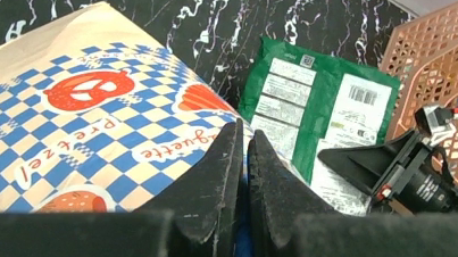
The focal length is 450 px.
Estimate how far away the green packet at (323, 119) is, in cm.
57.5
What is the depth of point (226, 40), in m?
0.64
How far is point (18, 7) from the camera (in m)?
0.49
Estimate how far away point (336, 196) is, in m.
0.54
